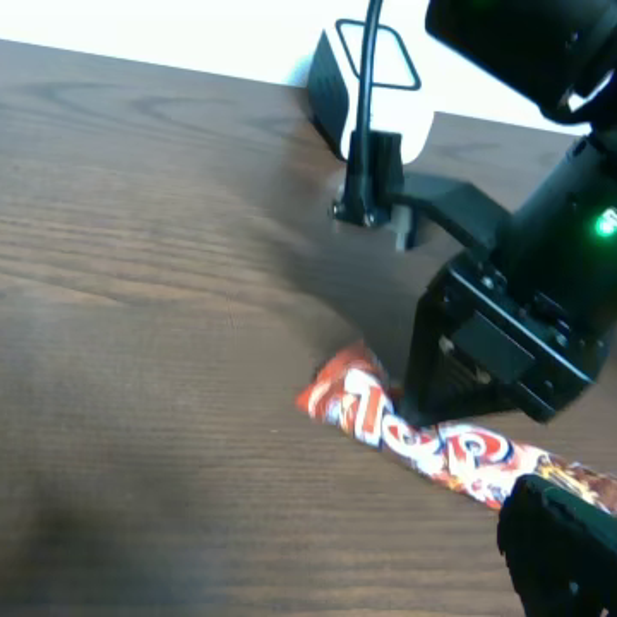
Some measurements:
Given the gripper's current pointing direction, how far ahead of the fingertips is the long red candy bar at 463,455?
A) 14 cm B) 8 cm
A)
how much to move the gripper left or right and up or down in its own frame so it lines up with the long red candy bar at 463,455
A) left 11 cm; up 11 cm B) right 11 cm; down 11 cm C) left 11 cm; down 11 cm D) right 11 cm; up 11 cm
B)
